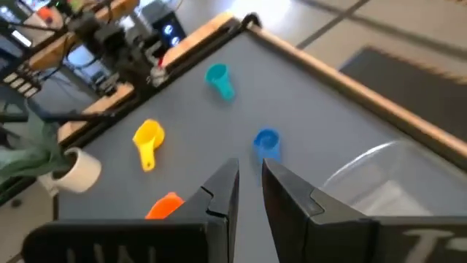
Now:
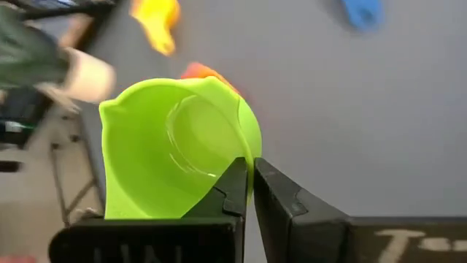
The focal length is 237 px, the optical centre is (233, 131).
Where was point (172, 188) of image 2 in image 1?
out of view
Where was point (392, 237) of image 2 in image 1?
on the gripper
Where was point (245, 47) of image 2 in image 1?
[204, 178]
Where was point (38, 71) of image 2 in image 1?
[44, 163]
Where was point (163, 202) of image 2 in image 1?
out of view
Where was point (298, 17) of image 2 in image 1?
[240, 167]
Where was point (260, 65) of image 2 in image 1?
hidden
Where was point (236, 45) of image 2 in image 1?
[198, 175]
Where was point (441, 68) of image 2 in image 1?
hidden
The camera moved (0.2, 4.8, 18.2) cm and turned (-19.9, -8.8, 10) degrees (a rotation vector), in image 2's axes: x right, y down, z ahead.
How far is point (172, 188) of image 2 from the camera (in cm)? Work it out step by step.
Match in image 1: out of view, so can't triangulate
Depth ≈ 14.3 cm
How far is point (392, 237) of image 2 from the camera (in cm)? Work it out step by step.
Match in image 1: it moves with the camera, so can't triangulate
Depth ≈ 3.4 cm
